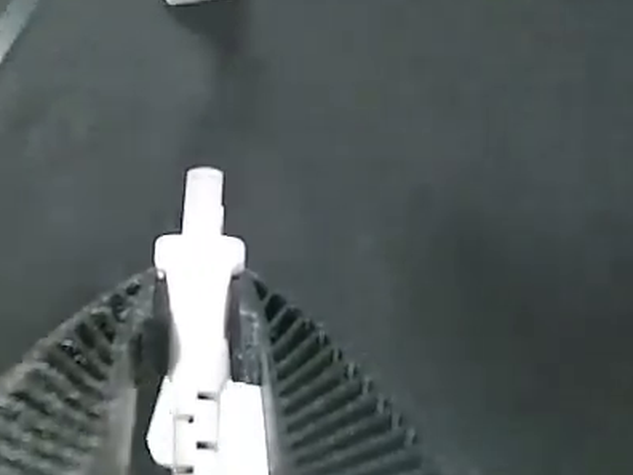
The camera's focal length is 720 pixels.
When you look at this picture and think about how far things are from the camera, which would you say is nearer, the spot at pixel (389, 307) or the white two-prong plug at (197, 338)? the white two-prong plug at (197, 338)
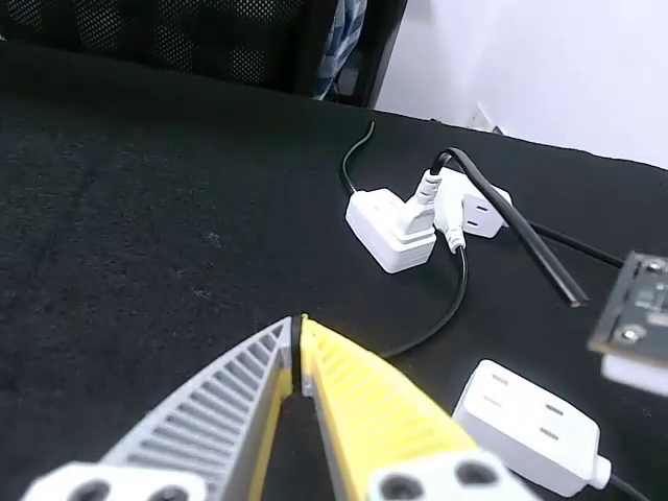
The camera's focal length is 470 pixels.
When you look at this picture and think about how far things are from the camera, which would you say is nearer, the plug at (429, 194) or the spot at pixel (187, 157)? the plug at (429, 194)
